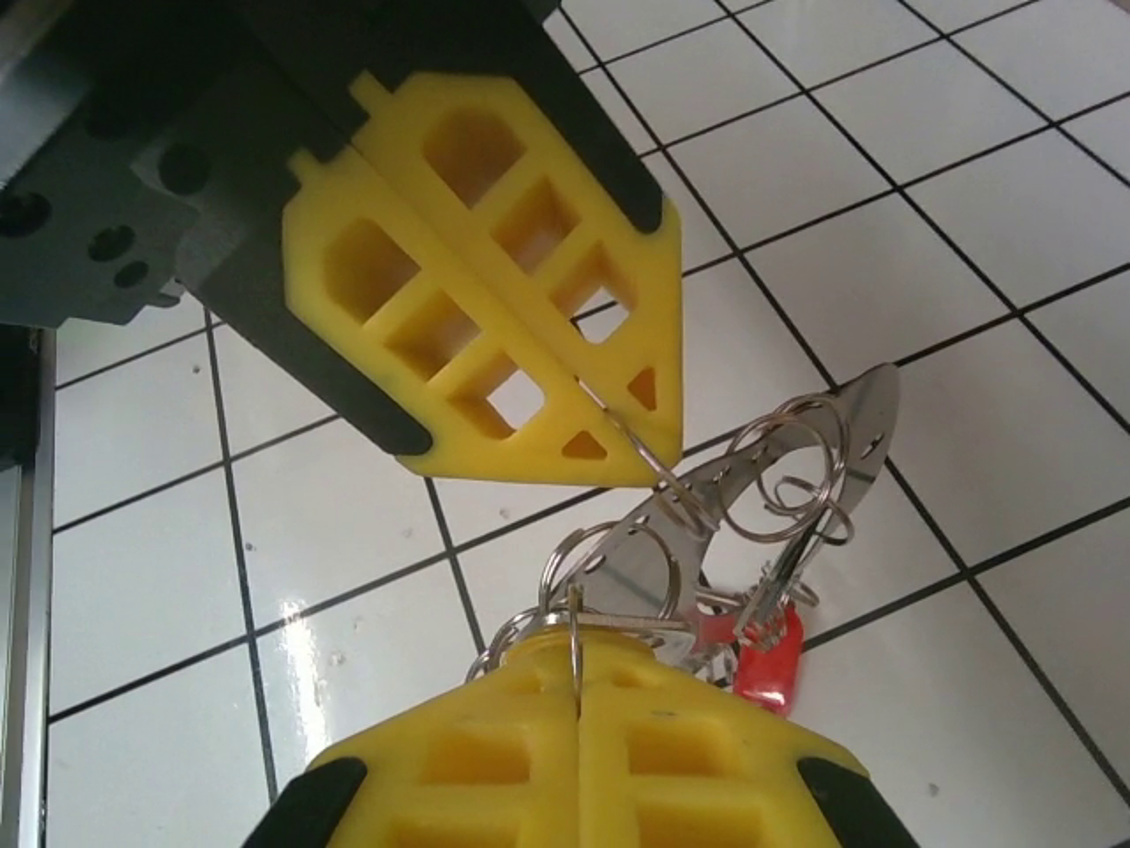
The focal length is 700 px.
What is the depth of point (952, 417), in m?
0.320
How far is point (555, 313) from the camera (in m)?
0.091
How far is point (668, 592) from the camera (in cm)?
11.4
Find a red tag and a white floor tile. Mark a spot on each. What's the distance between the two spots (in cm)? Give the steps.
Red tag: pixel (767, 672), depth ≈ 27.2 cm
White floor tile: pixel (159, 767), depth ≈ 29.8 cm
Offset in the image plane ≈ 26.0 cm
Depth offset = 29.8 − 27.2 = 2.6 cm
Straight-line distance = √(offset in the image plane² + depth offset²) = √(26.0² + 2.6²) = 26.1 cm
